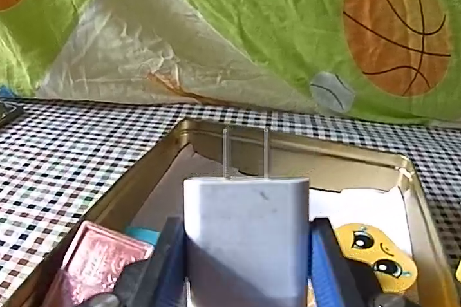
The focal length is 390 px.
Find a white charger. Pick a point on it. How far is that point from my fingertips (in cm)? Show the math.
Where the fingertips would meet: at (245, 231), depth ≈ 13.1 cm
White charger: at (248, 236), depth ≈ 10.9 cm
Ahead = object depth - fingertip depth = 10.9 - 13.1 = -2.2 cm
Right of the fingertips ≈ 0.1 cm
Down from the fingertips ≈ -0.4 cm
Total distance = sqrt(ahead^2 + right^2 + down^2) = sqrt((-2.2)^2 + 0.1^2 + (-0.4)^2) = 2.2 cm
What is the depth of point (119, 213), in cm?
23.5
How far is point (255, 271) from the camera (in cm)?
10.9
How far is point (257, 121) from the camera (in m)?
0.472
